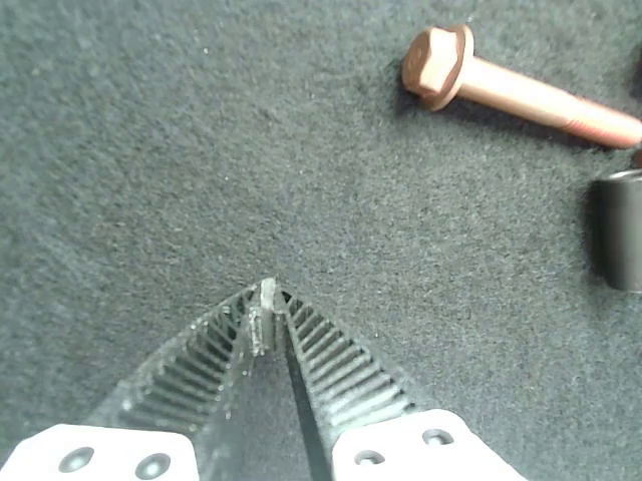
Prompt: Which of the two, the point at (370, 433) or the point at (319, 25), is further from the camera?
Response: the point at (319, 25)

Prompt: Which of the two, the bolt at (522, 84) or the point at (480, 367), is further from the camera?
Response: the point at (480, 367)

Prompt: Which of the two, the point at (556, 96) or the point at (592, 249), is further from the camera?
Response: the point at (592, 249)

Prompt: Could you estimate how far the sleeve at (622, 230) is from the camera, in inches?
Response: 6.2 in

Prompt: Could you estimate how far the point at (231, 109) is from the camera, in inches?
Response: 5.4 in

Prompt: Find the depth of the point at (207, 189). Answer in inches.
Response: 5.5 in

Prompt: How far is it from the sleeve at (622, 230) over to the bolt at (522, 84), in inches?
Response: 2.5 in

